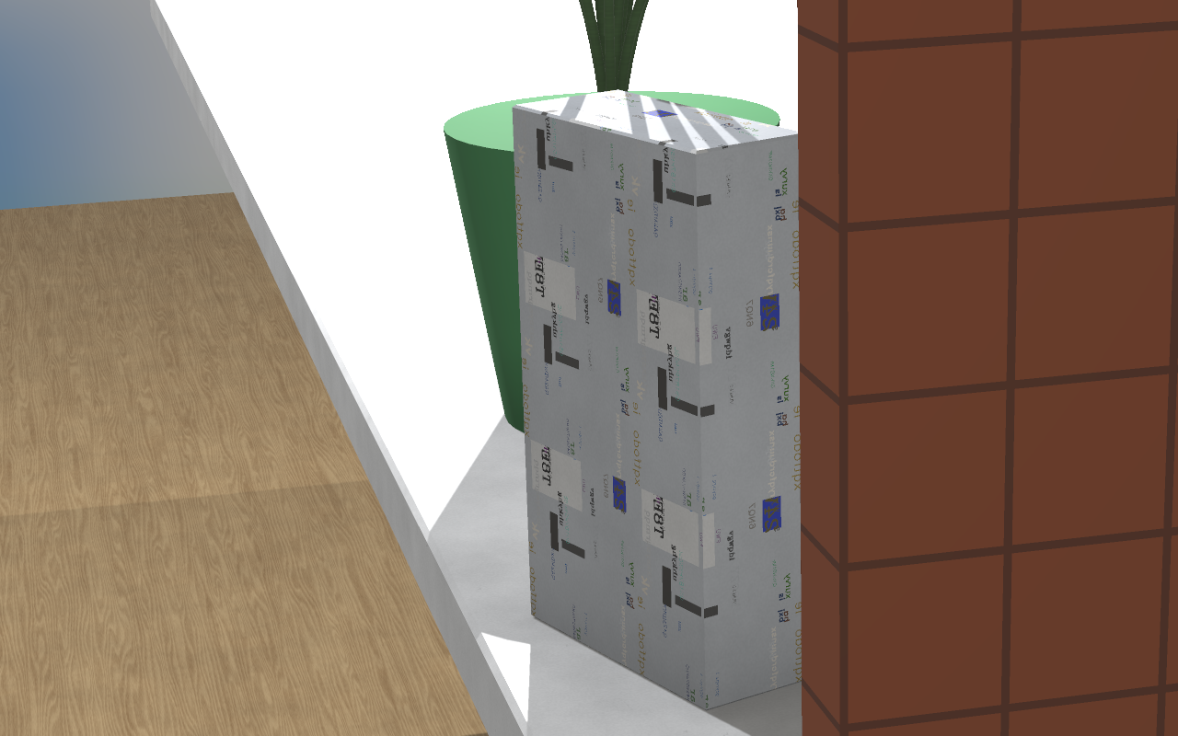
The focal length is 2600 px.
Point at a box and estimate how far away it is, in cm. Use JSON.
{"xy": [663, 387], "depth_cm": 75.2}
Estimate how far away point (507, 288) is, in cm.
100.2
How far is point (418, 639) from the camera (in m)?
3.035
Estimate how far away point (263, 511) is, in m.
3.493
